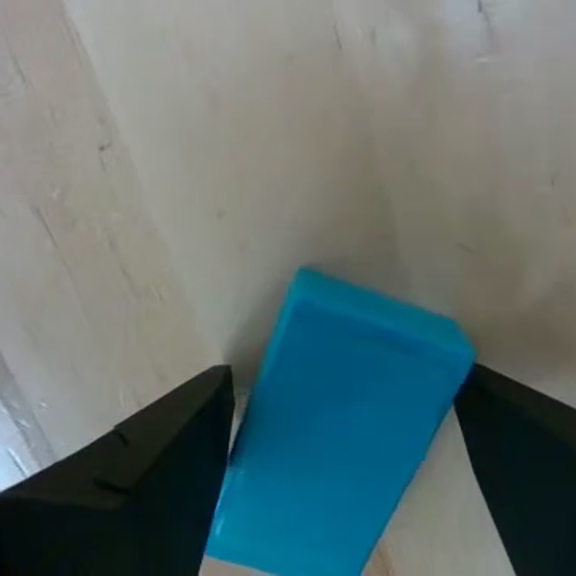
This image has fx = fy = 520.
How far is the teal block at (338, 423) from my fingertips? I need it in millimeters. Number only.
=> 21
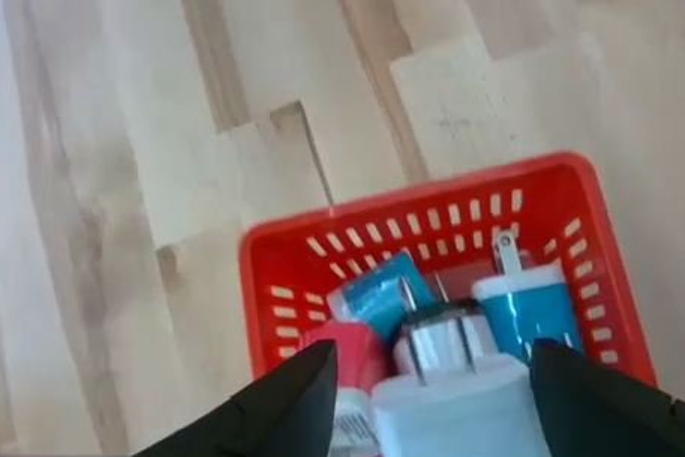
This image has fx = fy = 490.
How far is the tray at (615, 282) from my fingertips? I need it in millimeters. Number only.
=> 60
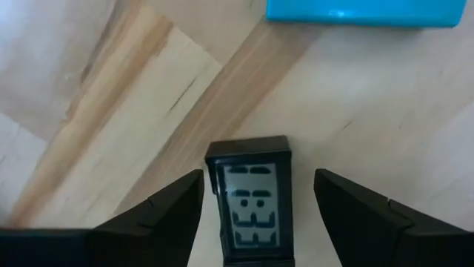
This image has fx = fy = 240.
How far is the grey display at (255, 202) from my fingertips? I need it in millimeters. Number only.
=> 18
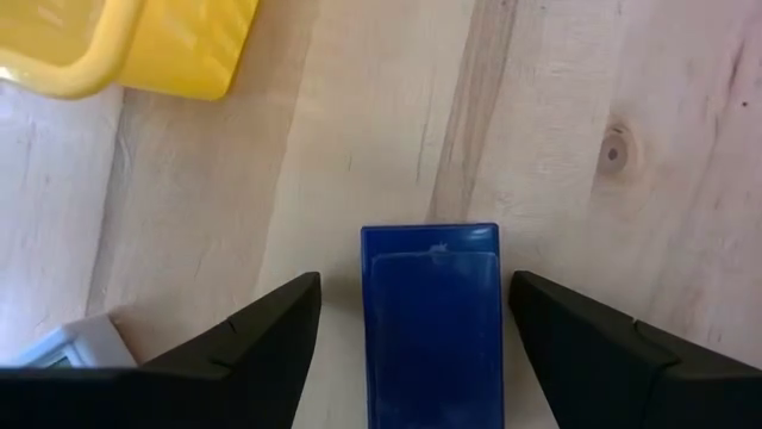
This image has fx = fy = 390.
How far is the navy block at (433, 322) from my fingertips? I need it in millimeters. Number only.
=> 24
